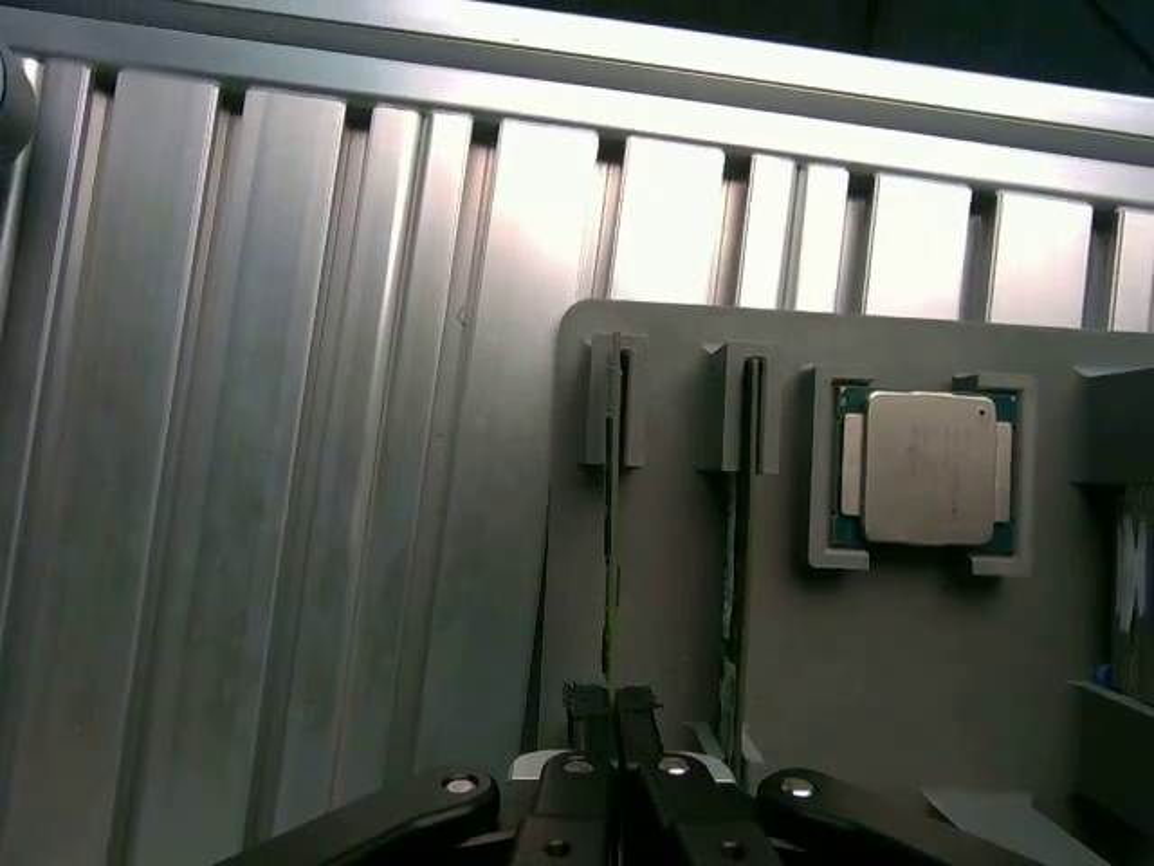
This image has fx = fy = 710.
**Is the breadth of the square silver-lidded processor chip smaller than 0.7 inches?**
nope

**The grey plastic holder plate at (911,672) to the square silver-lidded processor chip at (931,442), how far? Answer in a sentence.**
The segment joining the grey plastic holder plate at (911,672) and the square silver-lidded processor chip at (931,442) has a length of 2.7 inches.

**Give the depth of the square silver-lidded processor chip relative to the camera. Answer in a sentence.**
The square silver-lidded processor chip appears at a camera distance of 7.8 inches.

**What's the camera depth reading for the grey plastic holder plate at (911,672)? Answer in a sentence.**
The grey plastic holder plate at (911,672) lies at roughly 8.3 inches from the camera.

